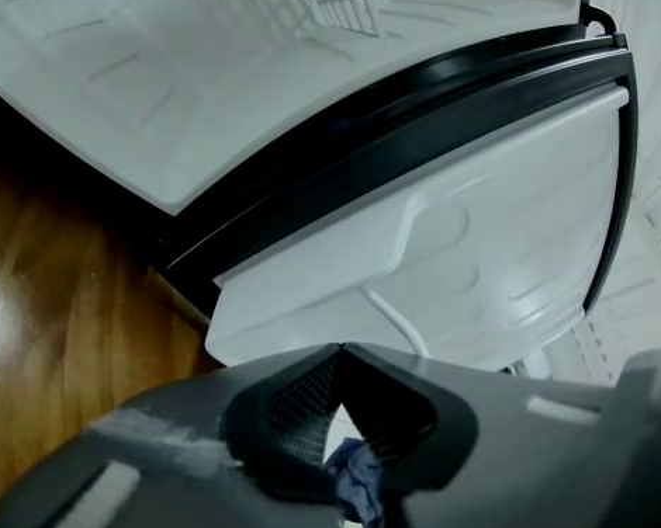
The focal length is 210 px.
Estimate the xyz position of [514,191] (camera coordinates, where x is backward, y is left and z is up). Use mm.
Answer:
(-116, -130, 48)

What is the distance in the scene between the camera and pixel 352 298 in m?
0.171

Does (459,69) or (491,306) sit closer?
(459,69)

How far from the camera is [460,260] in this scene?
0.498 ft

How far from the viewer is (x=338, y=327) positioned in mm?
193

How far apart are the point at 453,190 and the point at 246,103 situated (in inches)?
7.47

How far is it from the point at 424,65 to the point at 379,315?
0.194m

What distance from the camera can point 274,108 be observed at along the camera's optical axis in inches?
4.99

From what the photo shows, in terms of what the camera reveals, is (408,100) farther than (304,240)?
No

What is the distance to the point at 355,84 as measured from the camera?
10.6 cm

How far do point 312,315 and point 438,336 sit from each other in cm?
13.9

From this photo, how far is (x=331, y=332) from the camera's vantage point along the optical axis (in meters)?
0.196

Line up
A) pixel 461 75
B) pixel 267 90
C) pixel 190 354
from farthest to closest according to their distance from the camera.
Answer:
1. pixel 190 354
2. pixel 267 90
3. pixel 461 75

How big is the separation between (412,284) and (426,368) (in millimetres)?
96

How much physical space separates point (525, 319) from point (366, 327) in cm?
21.7

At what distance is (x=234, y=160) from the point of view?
0.134 m

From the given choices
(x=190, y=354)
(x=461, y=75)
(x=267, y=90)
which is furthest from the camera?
(x=190, y=354)

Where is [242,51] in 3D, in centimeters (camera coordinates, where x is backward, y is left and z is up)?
(-18.6, 11.9, 27.3)

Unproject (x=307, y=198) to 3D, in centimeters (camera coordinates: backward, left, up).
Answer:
(-11.8, 1.3, 3.7)

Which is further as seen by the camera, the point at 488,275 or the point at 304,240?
the point at 488,275

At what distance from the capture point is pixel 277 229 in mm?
130

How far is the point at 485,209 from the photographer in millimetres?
125
